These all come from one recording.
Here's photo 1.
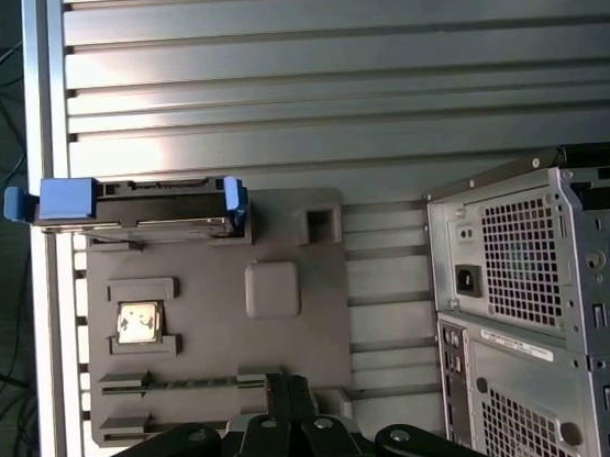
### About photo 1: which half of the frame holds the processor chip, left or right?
left

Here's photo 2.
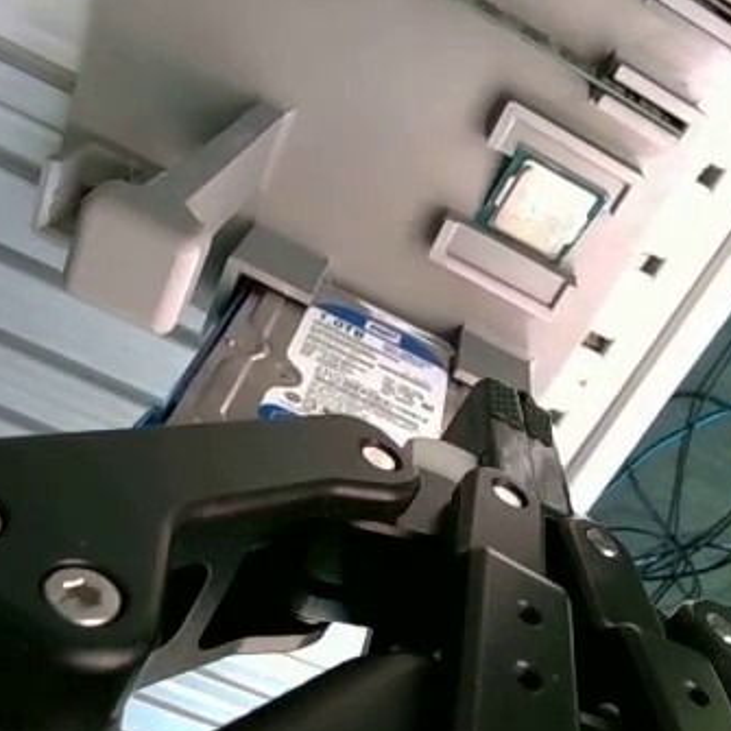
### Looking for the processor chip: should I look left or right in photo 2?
right

